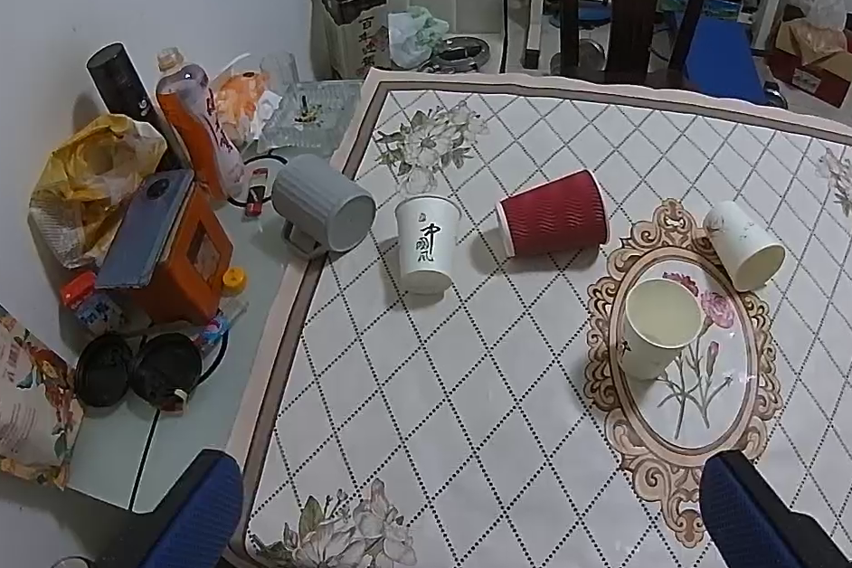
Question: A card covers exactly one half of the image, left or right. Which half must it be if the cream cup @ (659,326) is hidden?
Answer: right

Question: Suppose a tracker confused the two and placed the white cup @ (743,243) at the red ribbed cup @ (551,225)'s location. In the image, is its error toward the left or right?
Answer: left

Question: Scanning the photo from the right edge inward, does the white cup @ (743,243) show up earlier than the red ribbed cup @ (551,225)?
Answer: yes

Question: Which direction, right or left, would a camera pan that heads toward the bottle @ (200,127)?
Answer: left

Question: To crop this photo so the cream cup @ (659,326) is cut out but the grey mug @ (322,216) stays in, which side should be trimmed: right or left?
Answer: right

